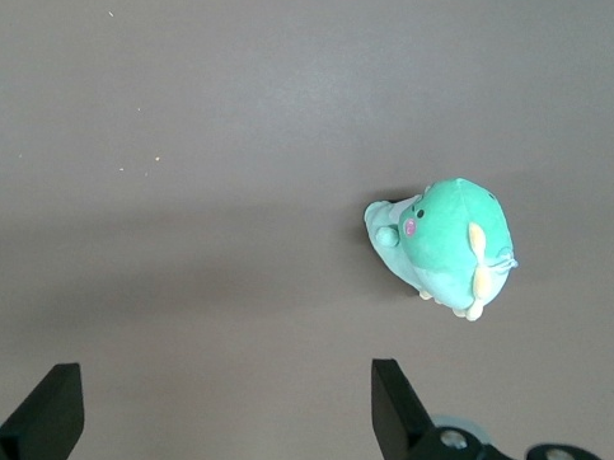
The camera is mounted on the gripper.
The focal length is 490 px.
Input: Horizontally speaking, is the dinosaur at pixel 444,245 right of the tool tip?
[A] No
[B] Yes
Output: [B] Yes
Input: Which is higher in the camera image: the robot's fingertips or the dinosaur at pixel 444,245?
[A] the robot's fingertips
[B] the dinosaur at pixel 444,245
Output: [B] the dinosaur at pixel 444,245
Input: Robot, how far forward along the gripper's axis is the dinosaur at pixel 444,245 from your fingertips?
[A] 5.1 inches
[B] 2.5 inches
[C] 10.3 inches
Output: [C] 10.3 inches
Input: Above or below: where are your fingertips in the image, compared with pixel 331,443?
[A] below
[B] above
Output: [B] above
